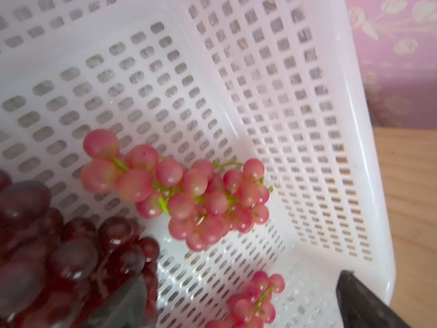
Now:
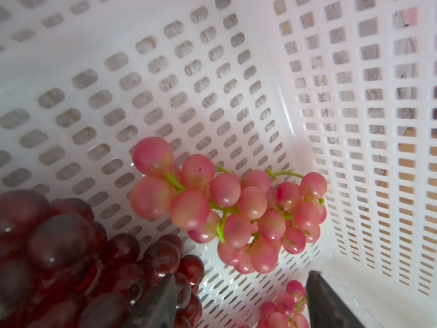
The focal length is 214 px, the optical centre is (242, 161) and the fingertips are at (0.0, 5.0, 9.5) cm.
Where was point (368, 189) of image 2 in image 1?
[299, 166]
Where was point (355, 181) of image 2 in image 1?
[289, 162]
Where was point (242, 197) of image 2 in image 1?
[184, 177]
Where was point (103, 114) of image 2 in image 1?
[59, 116]
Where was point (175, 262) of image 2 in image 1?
[128, 233]
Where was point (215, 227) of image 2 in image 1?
[159, 201]
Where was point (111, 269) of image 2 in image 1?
[67, 241]
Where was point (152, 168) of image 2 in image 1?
[98, 152]
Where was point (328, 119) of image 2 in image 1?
[256, 111]
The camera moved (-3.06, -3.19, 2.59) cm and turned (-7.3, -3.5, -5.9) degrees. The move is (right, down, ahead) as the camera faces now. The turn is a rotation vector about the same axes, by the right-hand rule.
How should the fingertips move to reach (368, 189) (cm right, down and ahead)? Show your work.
Same point in image 1: (299, 166)
Lens distortion: small
Corrected for the turn = (299, 166) rotated by (7.3, 3.5, 5.9) degrees = (314, 145)
Shift in x = 314 - 368 = -54 px
Pixels from centre = 314 - 242 = 72 px
Depth = (focal length × move right - pixels from centre × move ahead) / shift = (214 × (-3.06) - 72 × 2.59) / (-54) = (-654.84 - 186.48) / (-54) = -841.32 / (-54) = 15.6 cm
Right of the camera = (x - centre x) × depth / focal length = (368 - 242) × 15.6 / 214 = 9.2 cm
Down from the camera = (y - centre y) × depth / focal length = (189 - 161) × 15.6 / 214 = 2.0 cm
From the fingertips = (right, down, depth) - fingertips = (9.2, 2.0, 15.6) - (0.0, 5.0, 9.5) = (9.2, -3.0, 6.1) cm
If I closed now, would that point be between the fingertips? no
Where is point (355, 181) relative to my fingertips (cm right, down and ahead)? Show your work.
Same point in image 1: (289, 162)
Lens distortion: small
Corrected for the turn = (289, 162) rotated by (7.3, 3.5, 5.9) degrees = (304, 140)
Shift in x = 304 - 355 = -51 px
Pixels from centre = 304 - 242 = 62 px
Depth = (focal length × move right - pixels from centre × move ahead) / shift = (214 × (-3.06) - 62 × 2.59) / (-51) = (-654.84 - 160.58) / (-51) = -815.42 / (-51) = 16.0 cm
Right of the camera = (x - centre x) × depth / focal length = (355 - 242) × 16.0 / 214 = 8.4 cm
Down from the camera = (y - centre y) × depth / focal length = (181 - 161) × 16.0 / 214 = 1.5 cm
From the fingertips = (right, down, depth) - fingertips = (8.4, 1.5, 16.0) - (0.0, 5.0, 9.5) = (8.4, -3.5, 6.5) cm
If I closed now, would that point be between the fingertips? no
